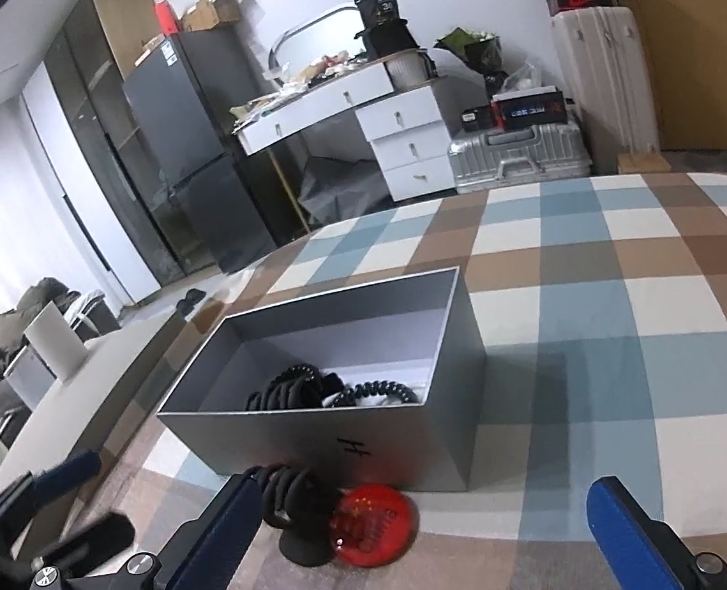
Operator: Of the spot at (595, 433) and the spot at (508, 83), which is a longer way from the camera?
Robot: the spot at (508, 83)
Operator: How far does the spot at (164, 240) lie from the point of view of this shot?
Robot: approximately 2.49 m
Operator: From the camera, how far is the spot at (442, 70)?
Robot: approximately 1.67 m
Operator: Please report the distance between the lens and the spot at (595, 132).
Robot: approximately 1.19 m
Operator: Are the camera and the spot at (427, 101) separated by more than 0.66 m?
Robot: yes
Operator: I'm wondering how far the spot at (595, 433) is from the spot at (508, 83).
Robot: approximately 1.61 m
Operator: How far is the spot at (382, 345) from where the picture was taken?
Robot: approximately 0.25 m
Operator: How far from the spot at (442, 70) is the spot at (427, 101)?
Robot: approximately 0.42 m
